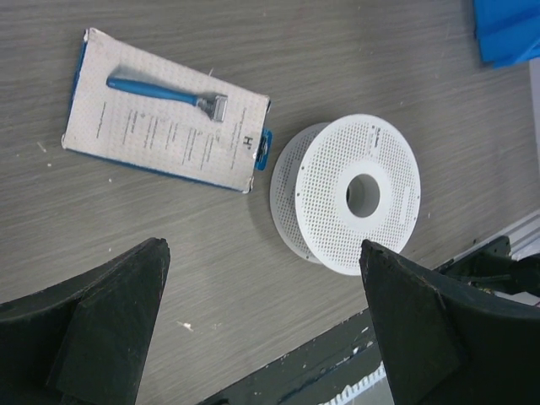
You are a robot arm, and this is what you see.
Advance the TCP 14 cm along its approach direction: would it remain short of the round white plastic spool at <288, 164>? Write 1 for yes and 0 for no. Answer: 1
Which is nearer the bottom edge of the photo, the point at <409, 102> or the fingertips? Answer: The fingertips are closer to the bottom edge than the point at <409, 102>.
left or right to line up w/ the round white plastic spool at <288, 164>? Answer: Right, that's it.
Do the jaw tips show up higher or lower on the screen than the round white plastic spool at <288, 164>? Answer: The jaw tips are lower in the photo.
